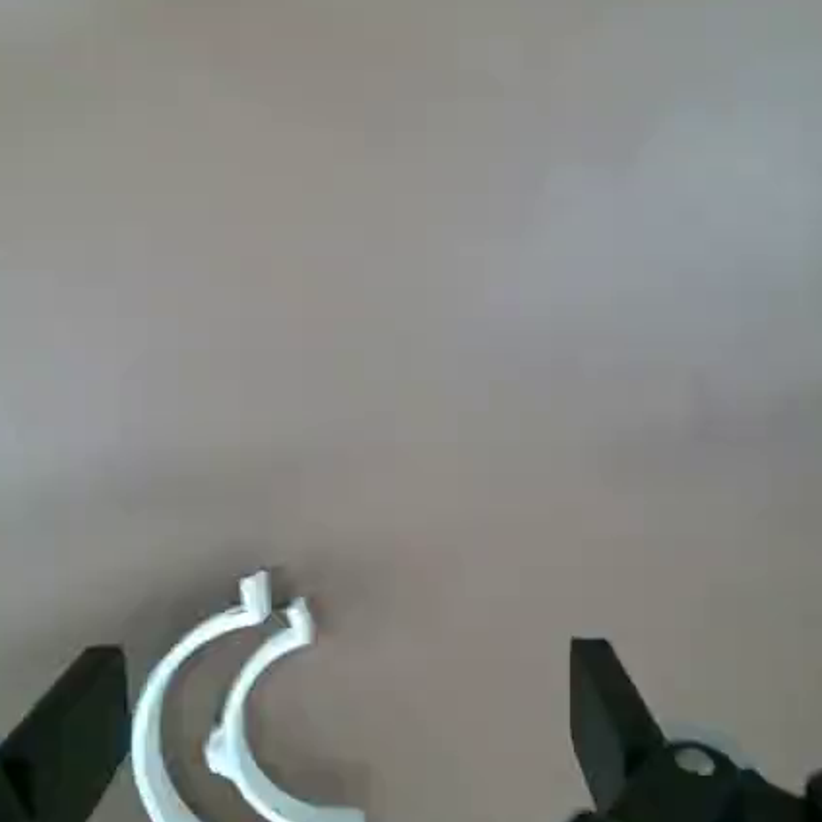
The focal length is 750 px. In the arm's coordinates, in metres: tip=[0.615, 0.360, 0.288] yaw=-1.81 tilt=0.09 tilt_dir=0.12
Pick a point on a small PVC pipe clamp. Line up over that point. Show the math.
Small PVC pipe clamp: pixel (229, 757)
Spot straight below the gripper: (400, 462)
Error right in the picture ≈ -0.101 m
Error up in the picture ≈ -0.170 m
Picture right, in the arm's axes = (cos(yaw), sin(yaw)) = (cos(-1.81), sin(-1.81)) = (-0.237, -0.972)
Picture up, in the arm's axes = (-sin(yaw), cos(yaw)) = (0.972, -0.237)
Move = error right × picture right + error up × picture up = -0.101 × (-0.237, -0.972) + (-0.170) × (0.972, -0.237) = (-0.141, 0.138) m
New position = tip + move = (0.615, 0.360) + (-0.141, 0.138) = (0.474, 0.498) m
Length of the move = √((-0.141)² + 0.138²) = 0.197 m
Lined up before the move (within 0.02 m)? 0.197 ≥ 0.02, so no
